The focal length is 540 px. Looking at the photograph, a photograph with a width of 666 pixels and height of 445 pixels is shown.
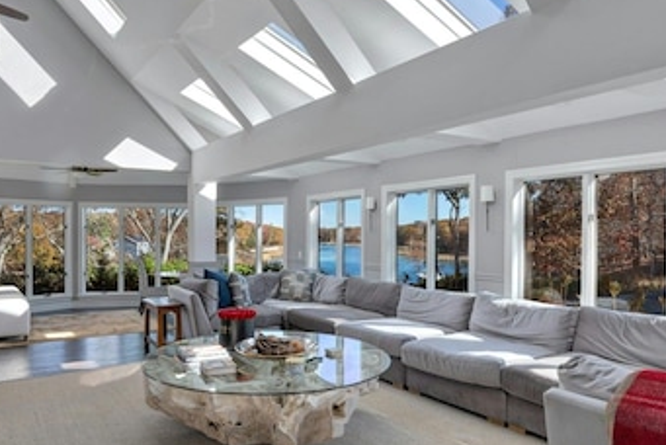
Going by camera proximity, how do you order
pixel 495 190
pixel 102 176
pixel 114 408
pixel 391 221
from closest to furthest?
pixel 114 408, pixel 495 190, pixel 391 221, pixel 102 176

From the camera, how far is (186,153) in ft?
26.4

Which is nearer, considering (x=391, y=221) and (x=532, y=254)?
(x=532, y=254)

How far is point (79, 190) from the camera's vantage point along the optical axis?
959cm

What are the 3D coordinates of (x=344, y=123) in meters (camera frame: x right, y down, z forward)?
(0.09, -0.86, 4.75)

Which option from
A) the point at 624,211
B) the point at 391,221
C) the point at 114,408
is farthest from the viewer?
the point at 391,221

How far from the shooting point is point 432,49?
4.05 m

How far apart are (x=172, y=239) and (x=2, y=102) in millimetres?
4294

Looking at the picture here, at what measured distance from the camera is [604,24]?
8.99 ft

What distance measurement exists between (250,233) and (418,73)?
6.38m

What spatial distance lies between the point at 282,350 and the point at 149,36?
388 centimetres

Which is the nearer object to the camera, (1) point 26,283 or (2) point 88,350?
(2) point 88,350

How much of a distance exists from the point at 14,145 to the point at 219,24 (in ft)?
11.9

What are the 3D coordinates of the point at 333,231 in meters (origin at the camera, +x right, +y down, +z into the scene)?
(-0.03, 0.15, 8.50)

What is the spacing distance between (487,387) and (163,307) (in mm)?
3717

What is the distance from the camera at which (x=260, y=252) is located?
9713 millimetres

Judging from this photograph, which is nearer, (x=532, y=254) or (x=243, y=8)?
(x=243, y=8)

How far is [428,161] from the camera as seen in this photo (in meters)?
6.73

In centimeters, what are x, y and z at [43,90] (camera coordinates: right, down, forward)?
(-387, -175, 697)

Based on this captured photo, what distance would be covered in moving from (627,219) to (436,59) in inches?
95.6

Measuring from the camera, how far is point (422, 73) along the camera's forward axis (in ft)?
12.9

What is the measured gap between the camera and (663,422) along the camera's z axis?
6.29 ft

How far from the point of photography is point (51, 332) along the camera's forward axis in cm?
712
